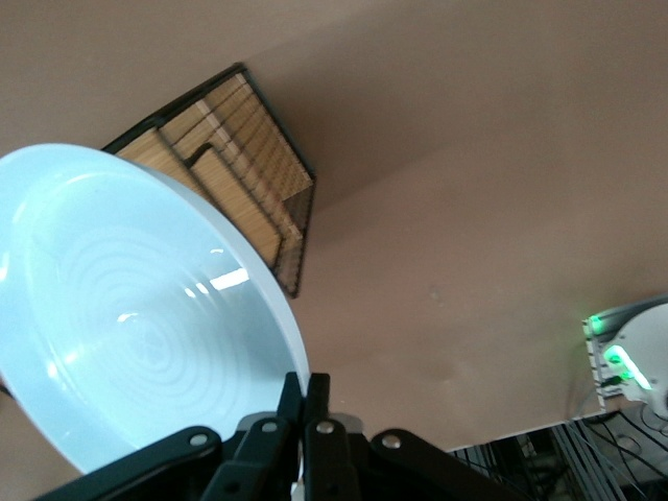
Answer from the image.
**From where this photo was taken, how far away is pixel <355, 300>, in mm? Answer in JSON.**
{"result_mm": 623}

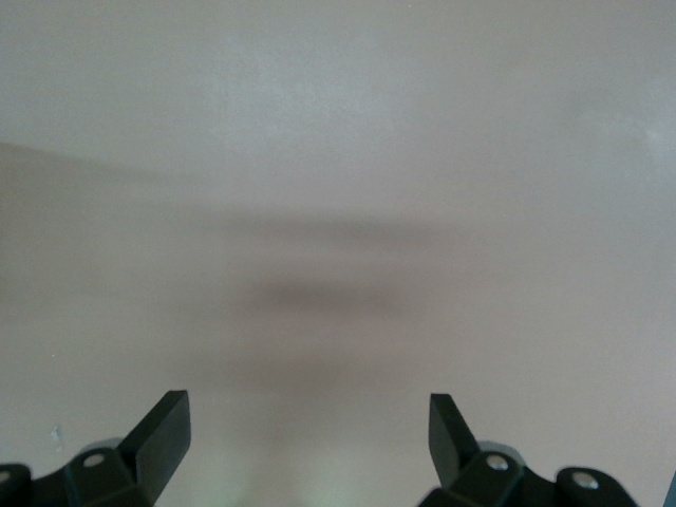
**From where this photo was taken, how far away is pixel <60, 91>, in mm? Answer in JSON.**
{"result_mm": 471}

